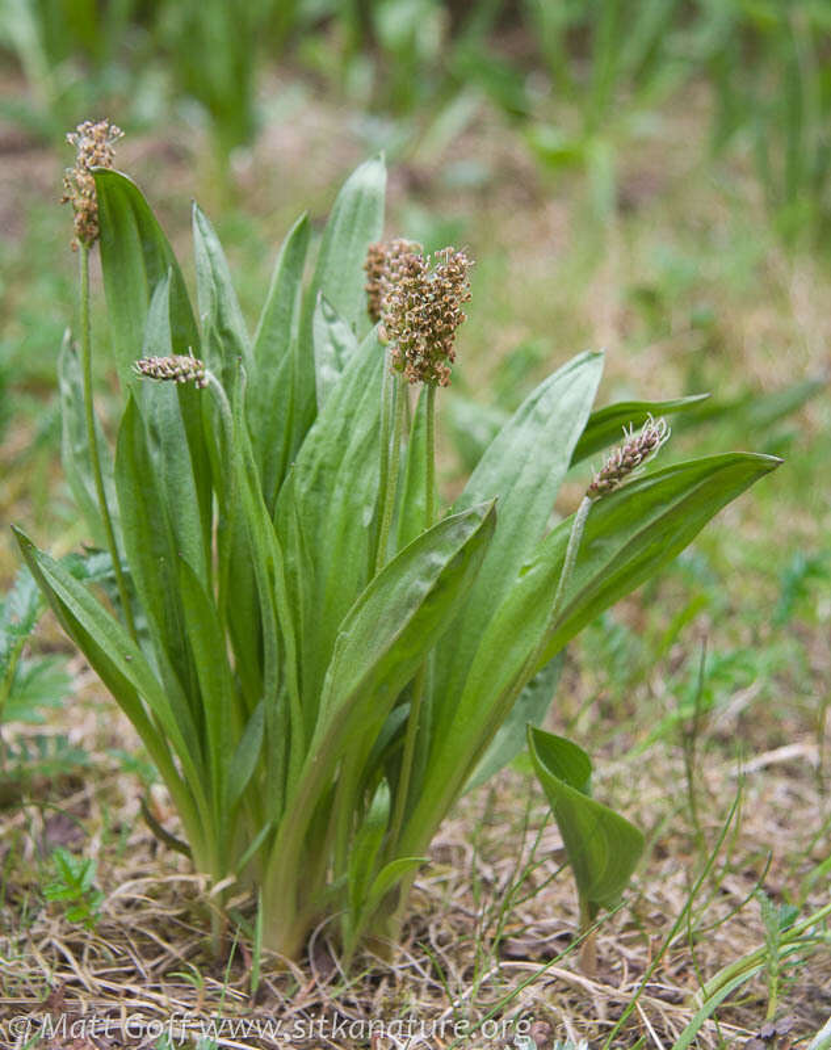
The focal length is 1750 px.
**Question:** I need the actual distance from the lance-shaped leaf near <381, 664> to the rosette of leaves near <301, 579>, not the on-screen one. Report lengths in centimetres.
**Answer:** 5.1 centimeters

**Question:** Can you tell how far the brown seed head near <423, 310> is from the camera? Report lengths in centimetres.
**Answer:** 47.0 centimeters

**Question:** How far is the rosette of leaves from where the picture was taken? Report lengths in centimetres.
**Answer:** 53.4 centimeters

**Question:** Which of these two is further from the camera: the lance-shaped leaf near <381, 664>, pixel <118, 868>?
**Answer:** pixel <118, 868>

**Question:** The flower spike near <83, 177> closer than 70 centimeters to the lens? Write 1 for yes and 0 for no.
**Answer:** 1

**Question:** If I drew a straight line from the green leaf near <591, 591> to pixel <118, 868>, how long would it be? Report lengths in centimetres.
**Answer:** 20.4 centimeters

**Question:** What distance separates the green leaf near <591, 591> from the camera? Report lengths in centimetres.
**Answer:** 53.3 centimeters

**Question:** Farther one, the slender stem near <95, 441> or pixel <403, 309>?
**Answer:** the slender stem near <95, 441>

